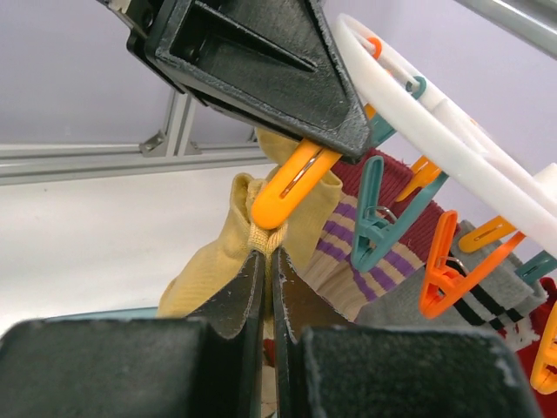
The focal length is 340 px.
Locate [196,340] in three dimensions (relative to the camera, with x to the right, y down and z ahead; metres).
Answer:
(-0.008, 0.012, 0.033)

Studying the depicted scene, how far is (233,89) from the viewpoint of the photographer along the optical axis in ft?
0.41

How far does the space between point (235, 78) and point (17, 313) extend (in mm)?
462

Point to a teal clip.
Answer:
(373, 222)

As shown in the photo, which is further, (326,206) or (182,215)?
(182,215)

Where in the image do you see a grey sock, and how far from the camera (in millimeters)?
(492, 300), 271 millimeters

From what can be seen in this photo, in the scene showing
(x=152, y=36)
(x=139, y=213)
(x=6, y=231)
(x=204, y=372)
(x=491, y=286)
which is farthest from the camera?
(x=139, y=213)

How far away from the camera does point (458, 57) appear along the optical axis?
52.2 centimetres

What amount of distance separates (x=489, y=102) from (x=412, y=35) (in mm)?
179

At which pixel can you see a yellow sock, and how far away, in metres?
(213, 266), 0.165 metres

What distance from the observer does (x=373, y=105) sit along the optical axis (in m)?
0.13

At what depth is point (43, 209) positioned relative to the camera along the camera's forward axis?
0.53 m

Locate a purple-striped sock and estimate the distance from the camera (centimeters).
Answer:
[344,239], 29.9 centimeters

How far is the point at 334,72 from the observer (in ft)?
0.41

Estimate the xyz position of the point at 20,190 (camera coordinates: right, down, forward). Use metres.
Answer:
(-0.410, -0.034, 0.536)

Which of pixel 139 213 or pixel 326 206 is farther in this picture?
pixel 139 213

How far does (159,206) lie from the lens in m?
0.63

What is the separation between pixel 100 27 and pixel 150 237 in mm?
370

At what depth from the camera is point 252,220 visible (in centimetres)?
14.2

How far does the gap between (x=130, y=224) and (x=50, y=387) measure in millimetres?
592

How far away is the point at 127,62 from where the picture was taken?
25.29 inches
